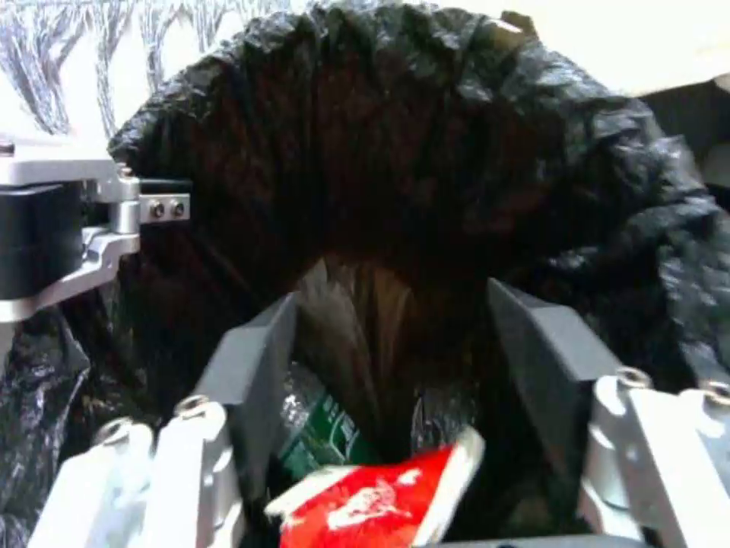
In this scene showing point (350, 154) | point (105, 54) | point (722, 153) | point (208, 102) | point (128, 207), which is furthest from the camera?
point (722, 153)

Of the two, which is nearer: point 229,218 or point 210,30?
point 229,218

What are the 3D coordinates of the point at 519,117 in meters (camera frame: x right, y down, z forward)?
(0.056, -0.041, 0.134)

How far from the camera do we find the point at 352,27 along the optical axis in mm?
158

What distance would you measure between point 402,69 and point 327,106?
7.2 cm

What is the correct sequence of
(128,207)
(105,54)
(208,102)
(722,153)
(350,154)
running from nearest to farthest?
1. (128,207)
2. (208,102)
3. (350,154)
4. (105,54)
5. (722,153)

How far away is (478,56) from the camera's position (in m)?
0.14

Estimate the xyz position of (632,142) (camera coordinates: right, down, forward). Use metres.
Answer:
(0.083, -0.029, 0.115)

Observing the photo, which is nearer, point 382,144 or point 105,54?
point 382,144

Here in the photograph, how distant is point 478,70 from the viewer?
13.8cm

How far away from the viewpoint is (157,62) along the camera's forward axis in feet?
1.24

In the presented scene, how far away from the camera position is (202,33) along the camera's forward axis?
0.40m

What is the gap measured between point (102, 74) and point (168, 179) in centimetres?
30.1

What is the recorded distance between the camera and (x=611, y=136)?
0.12 metres

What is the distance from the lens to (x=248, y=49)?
179 mm

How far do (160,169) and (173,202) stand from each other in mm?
13

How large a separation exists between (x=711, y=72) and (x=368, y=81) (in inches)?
34.61

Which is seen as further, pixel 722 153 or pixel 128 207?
pixel 722 153

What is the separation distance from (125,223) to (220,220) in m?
0.05

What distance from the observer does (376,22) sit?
14.6cm

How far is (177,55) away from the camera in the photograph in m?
0.39

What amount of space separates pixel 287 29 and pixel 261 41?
0.01m

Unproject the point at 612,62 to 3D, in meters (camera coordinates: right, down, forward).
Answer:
(0.412, -0.256, 0.618)
